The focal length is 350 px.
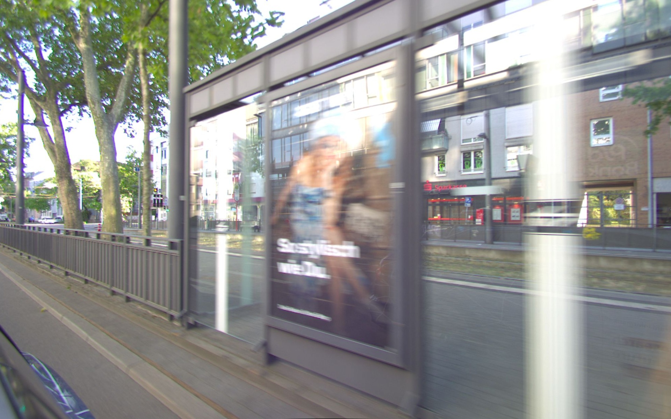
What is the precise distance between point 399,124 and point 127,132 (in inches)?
894

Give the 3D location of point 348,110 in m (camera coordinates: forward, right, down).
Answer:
(2.21, 0.12, -0.61)

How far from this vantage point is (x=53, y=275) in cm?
741

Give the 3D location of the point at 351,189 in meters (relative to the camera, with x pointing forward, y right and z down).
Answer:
(2.18, 0.13, -0.11)

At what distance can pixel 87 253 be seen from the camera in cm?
620

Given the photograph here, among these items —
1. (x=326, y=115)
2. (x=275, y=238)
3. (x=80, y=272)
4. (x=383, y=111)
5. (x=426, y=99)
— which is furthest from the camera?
(x=275, y=238)

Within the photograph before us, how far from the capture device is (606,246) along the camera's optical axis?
1.47 metres

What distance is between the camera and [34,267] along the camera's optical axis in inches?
341

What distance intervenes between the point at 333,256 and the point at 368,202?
37.6 ft

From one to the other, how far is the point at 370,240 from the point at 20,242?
44.7ft

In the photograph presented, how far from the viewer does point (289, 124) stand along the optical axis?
263 cm

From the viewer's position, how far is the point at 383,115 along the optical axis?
216 centimetres

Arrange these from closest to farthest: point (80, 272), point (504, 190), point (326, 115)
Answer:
point (504, 190) → point (326, 115) → point (80, 272)

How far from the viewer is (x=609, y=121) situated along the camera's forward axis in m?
1.46

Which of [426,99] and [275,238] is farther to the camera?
[275,238]

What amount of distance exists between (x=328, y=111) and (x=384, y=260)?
10168 mm

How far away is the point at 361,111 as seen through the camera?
7.15 feet

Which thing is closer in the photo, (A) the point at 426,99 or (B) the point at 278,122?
(A) the point at 426,99

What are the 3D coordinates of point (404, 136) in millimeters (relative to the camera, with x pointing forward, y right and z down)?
(1993, 422, -398)

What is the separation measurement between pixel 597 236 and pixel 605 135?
411mm

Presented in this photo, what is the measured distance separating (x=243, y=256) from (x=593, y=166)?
965 cm

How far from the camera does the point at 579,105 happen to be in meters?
1.53

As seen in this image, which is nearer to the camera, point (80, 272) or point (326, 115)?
point (326, 115)
